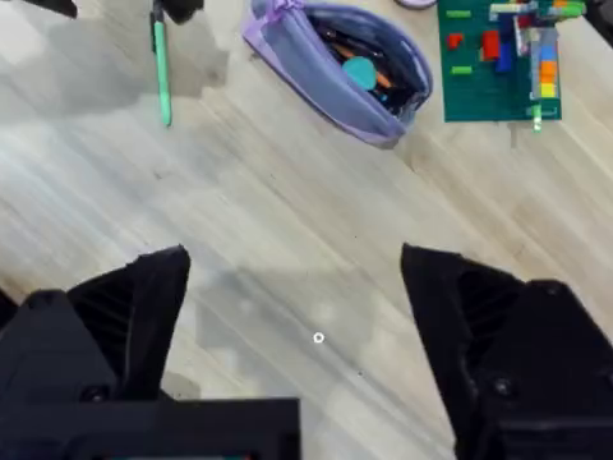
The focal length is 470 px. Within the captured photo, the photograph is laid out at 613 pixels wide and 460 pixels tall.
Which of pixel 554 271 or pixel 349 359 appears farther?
pixel 554 271

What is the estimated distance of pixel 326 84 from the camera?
1.532 ft

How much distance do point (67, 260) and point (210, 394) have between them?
0.705ft

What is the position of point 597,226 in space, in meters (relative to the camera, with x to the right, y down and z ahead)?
(0.376, -0.004, 0.617)

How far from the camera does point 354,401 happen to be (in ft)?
1.814

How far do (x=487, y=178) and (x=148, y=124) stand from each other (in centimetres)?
41.1

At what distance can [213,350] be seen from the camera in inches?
20.60

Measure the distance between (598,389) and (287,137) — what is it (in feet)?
1.523

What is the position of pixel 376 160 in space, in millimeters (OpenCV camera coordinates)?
(83, -84, 562)

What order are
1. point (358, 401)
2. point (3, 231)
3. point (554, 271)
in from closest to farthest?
point (3, 231) → point (358, 401) → point (554, 271)

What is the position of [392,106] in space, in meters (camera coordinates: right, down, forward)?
(0.099, -0.143, 0.542)

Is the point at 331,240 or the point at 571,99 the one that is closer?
the point at 331,240

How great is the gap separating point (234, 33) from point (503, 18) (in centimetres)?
33.3

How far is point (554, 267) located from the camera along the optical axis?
60.4 cm

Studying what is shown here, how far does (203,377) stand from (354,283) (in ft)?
0.664

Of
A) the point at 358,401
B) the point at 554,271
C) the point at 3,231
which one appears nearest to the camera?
the point at 3,231

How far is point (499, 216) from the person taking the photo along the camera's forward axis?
23.28 inches

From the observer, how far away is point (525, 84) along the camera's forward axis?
1.957ft

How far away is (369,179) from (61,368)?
475mm

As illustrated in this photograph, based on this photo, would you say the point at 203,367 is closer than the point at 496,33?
Yes

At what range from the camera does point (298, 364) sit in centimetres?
54.1

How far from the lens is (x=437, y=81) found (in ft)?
1.899

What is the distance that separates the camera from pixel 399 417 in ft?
1.847
